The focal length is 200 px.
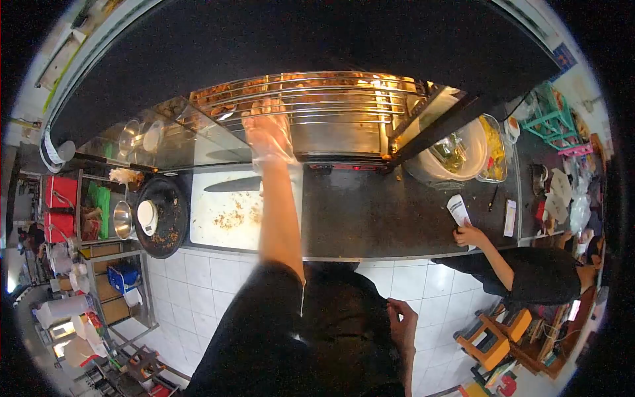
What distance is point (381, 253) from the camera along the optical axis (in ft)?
2.139

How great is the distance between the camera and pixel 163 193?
0.702 m

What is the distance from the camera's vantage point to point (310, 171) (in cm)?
67.4

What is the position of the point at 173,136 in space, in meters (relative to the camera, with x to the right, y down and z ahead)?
(-0.547, -0.277, 0.646)

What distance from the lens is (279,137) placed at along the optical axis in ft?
1.312

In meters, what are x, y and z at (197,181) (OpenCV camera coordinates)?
(-0.440, -0.092, 0.702)

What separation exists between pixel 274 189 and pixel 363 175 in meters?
0.379

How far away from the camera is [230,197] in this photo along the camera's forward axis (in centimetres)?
68.8

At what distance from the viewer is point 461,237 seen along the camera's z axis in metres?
0.581

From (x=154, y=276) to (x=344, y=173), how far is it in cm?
212.3

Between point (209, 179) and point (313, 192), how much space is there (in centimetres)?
39.5

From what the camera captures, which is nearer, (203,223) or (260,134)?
(260,134)

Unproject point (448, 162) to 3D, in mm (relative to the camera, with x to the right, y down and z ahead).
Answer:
(439, -137, 525)

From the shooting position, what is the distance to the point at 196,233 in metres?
0.695

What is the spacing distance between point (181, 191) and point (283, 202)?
579mm

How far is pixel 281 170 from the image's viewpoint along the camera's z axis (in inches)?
15.31

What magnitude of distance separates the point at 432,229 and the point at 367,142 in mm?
393

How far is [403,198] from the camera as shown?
644 mm

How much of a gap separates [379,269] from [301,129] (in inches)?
45.89
